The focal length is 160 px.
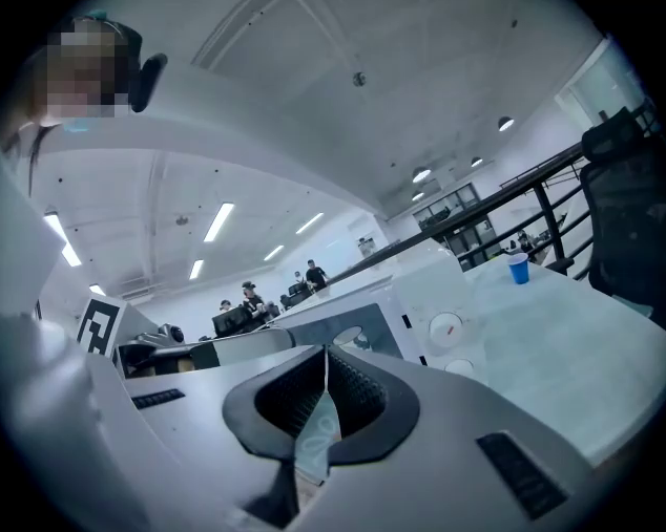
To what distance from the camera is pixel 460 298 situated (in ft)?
0.479

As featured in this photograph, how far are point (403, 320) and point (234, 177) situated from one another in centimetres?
352.5

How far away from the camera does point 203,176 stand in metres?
2.119

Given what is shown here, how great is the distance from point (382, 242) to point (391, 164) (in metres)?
2.284

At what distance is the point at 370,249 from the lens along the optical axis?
4971 mm

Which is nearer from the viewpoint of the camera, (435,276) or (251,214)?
(435,276)

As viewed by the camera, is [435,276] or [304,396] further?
[435,276]

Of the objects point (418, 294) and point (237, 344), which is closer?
point (237, 344)

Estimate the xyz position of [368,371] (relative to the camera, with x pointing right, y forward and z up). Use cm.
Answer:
(1.7, 6.9, -5.2)

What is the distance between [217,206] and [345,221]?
12.311 feet

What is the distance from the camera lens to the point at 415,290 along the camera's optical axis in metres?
0.171

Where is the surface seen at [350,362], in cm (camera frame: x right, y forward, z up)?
(1.0, 8.0, -5.4)

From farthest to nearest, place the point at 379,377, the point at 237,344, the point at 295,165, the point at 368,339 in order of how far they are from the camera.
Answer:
the point at 295,165, the point at 368,339, the point at 237,344, the point at 379,377

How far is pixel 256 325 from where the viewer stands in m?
1.227

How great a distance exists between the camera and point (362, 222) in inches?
199.02

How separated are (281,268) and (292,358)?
598.6 cm

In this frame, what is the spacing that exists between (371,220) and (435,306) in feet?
16.892

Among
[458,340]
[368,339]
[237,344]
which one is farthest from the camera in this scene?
[368,339]

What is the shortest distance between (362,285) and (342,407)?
0.552 ft

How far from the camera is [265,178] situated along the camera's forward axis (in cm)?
294.4

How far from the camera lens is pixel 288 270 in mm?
5684

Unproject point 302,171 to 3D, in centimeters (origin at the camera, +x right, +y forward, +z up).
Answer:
(-33.2, 155.1, 101.8)

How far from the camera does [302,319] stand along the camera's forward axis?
32.1cm
